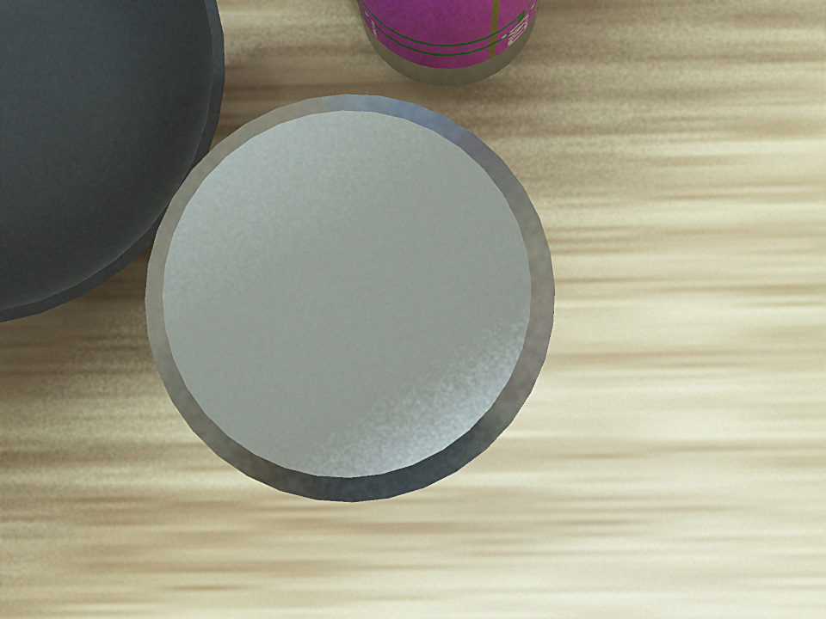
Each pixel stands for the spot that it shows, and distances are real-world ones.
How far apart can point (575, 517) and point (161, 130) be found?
0.154m

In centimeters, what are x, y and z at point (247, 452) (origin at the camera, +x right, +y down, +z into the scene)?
(-2.6, 2.2, 16.1)

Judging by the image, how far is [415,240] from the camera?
0.163 m

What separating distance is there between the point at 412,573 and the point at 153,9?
16.9 centimetres

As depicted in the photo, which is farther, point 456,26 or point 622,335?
point 622,335

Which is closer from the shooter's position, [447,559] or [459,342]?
[459,342]

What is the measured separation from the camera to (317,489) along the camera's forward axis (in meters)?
0.162

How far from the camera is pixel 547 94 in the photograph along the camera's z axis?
290 mm

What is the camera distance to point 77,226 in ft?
0.934

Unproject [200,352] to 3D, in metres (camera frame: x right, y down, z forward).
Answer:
(-0.033, 0.007, 0.163)

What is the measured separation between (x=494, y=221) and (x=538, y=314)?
1.6 cm

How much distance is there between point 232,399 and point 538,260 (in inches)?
2.06

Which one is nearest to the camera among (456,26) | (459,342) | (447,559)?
(459,342)

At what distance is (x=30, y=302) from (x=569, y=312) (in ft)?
0.457

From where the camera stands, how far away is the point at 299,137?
0.166 metres

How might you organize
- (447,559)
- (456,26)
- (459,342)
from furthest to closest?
1. (447,559)
2. (456,26)
3. (459,342)

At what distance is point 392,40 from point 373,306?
12.7cm

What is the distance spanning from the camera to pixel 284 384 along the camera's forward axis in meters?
0.161

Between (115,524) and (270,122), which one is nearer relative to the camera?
(270,122)

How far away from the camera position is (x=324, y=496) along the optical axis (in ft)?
0.533

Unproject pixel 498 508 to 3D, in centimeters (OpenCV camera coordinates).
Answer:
(2.3, 5.3, 27.8)

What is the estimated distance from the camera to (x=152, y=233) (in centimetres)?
25.6

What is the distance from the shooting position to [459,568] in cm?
27.6
